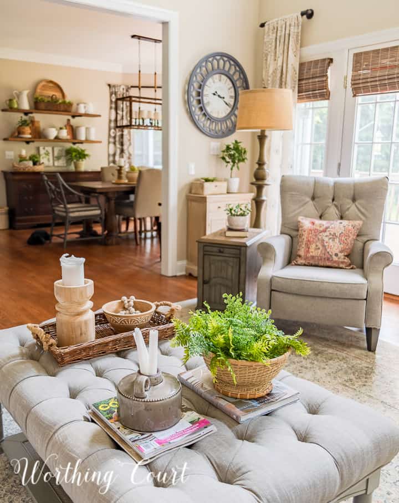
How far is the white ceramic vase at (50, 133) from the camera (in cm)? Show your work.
Endpoints: (43, 133), (57, 133)
True size ≈ 24.4 cm
Size in pixels = 57 - 43 = 14 px
Focal length ≈ 480 px
Distance from the camera = focal length × true size / size in pixels = 480 × 24.4 / 14 = 836.6 cm
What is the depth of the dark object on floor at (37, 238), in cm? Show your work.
Endpoints: (26, 240), (50, 238)
True size ≈ 31.1 cm
Size in pixels = √((50 - 26)² + (240 - 238)²) = 24 px
Distance from the camera = focal length × true size / size in pixels = 480 × 31.1 / 24 = 622.0 cm
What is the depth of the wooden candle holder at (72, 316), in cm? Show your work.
Endpoints: (60, 280), (64, 347)
True size ≈ 25.0 cm
Size in pixels = √((64 - 60)² + (347 - 280)²) = 67 px
Distance from the camera = focal length × true size / size in pixels = 480 × 25.0 / 67 = 179.1 cm
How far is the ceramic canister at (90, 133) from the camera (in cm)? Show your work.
Endpoints: (90, 126), (90, 140)
True size ≈ 25.5 cm
Size in pixels = 140 - 126 = 14 px
Distance from the camera = focal length × true size / size in pixels = 480 × 25.5 / 14 = 874.3 cm
